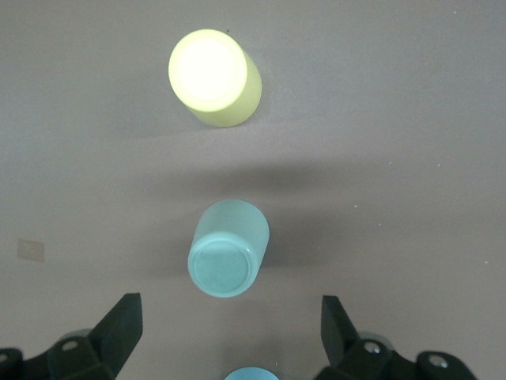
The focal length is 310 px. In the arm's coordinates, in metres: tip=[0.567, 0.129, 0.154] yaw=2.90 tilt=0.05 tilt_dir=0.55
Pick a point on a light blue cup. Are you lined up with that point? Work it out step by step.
Light blue cup: at (231, 237)
Where the gripper would land: (243, 253)
Offset right in the picture ≈ -0.009 m
Offset up in the picture ≈ 0.012 m
Picture right, in the arm's axes = (cos(yaw), sin(yaw)) = (cos(2.90), sin(2.90)) = (-0.971, 0.239)
Picture up, in the arm's axes = (-sin(yaw), cos(yaw)) = (-0.239, -0.971)
Move = offset right * picture right + offset up * picture up = -0.009 * (-0.971, 0.239) + 0.012 * (-0.239, -0.971) = (0.006, -0.014) m
New position = tip + move = (0.567, 0.129) + (0.006, -0.014) = (0.573, 0.115) m
Length of the move = sqrt(0.006^2 + (-0.014)^2) = 0.015 m
Lined up (within 0.02 m)? 0.015 < 0.02, so yes
